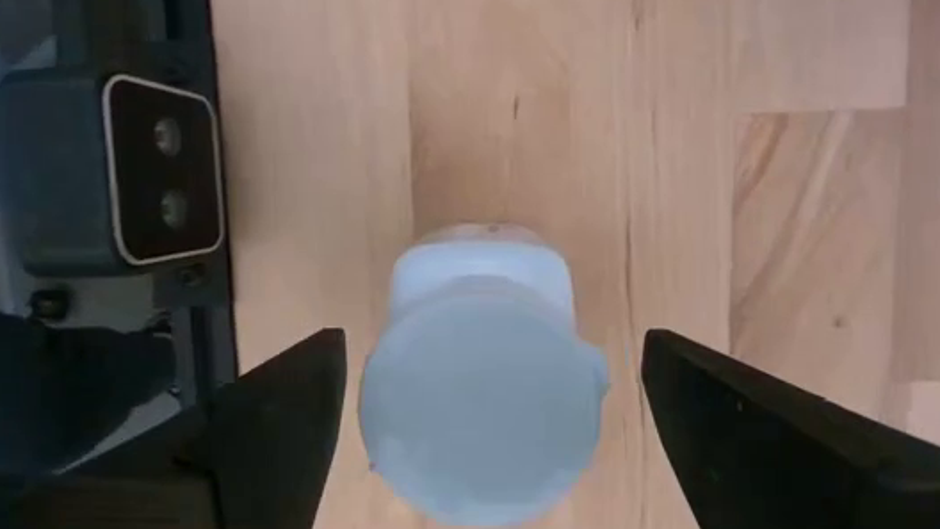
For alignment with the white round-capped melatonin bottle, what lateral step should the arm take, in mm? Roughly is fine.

left: 5

